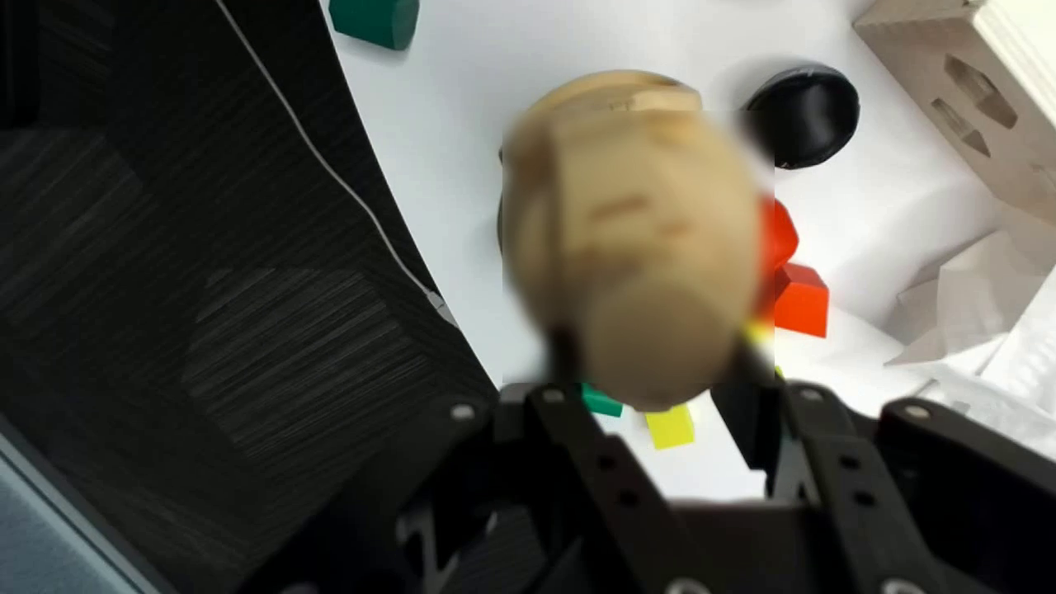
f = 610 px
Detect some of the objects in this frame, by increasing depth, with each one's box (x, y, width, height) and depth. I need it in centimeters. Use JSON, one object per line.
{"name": "white crumpled paper", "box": [888, 210, 168, 250], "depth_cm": 30.7}
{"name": "black round object", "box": [746, 65, 114, 104], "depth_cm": 33.4}
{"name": "red block", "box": [761, 196, 38, 80], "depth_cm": 36.7}
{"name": "red block", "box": [773, 263, 56, 74], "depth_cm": 37.6}
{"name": "yellow block", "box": [645, 404, 49, 46], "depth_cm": 44.4}

